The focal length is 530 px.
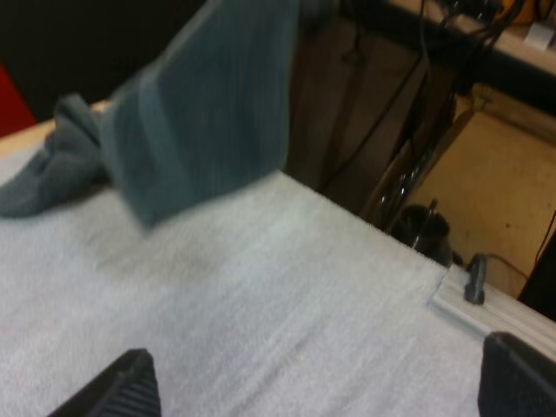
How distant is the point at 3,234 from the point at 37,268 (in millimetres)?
65

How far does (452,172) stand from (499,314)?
157.7cm

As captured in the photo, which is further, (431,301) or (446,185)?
(446,185)

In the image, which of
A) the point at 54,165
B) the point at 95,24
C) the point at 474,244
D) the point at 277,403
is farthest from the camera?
the point at 474,244

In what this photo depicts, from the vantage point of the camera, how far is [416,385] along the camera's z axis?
1.701 feet

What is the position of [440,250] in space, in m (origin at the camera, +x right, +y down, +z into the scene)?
(0.442, 0.095, 1.550)

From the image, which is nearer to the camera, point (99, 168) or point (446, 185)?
point (99, 168)

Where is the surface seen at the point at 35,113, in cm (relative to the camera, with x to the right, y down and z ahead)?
(-51.6, -21.3, 108.4)

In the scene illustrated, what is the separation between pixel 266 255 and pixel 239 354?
0.14 metres

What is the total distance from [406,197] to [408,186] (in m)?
0.04

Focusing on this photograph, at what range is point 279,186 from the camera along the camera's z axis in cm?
72.8

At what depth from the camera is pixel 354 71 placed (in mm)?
1147

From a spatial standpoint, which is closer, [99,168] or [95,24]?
[99,168]

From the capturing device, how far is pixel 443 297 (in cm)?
59.1

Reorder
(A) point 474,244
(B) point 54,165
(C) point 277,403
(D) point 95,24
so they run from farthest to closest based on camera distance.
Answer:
1. (A) point 474,244
2. (D) point 95,24
3. (B) point 54,165
4. (C) point 277,403

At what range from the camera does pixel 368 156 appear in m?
1.25

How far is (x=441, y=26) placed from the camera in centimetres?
80.4

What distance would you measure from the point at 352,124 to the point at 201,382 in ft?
2.82

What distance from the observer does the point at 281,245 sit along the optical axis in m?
0.64

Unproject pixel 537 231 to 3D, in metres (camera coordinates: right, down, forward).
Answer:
(0.867, 0.047, 1.865)

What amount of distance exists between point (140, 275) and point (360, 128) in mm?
777

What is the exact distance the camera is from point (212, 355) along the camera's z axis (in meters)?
0.50

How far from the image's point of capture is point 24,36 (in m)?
0.97
